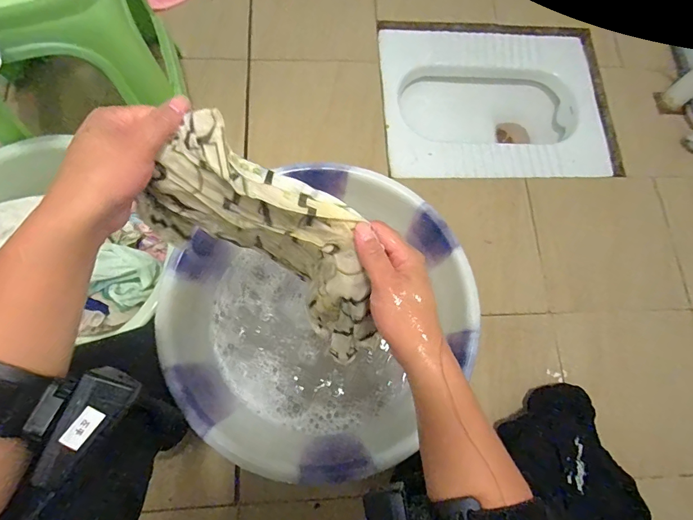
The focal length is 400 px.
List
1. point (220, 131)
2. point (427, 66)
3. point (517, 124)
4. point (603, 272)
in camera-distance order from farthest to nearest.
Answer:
point (517, 124), point (427, 66), point (603, 272), point (220, 131)

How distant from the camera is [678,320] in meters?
0.752

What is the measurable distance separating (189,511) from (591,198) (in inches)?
37.79

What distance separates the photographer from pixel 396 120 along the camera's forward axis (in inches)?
34.66

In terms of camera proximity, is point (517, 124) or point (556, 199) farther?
point (517, 124)

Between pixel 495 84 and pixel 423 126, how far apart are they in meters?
0.197

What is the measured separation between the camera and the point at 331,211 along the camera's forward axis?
0.291 m

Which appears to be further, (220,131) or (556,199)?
(556,199)

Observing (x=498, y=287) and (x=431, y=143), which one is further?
(x=431, y=143)

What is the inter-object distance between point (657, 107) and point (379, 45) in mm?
642

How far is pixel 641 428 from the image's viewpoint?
0.701 meters

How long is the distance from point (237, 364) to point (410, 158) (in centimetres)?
55.1

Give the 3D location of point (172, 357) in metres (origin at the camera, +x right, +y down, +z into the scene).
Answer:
(-0.244, 0.136, 0.561)

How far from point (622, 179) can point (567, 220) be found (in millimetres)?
177

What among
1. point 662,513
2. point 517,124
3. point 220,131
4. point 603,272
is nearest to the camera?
point 220,131

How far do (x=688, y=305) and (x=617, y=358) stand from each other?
6.71 inches

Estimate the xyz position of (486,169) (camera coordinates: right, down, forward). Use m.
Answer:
(0.298, -0.192, 0.853)

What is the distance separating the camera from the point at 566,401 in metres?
0.675

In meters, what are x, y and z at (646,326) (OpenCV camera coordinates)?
(0.565, 0.126, 0.754)

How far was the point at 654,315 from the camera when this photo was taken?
75.6cm

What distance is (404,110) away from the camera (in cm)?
101.5

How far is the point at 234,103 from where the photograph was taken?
0.842m

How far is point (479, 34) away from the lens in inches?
37.93
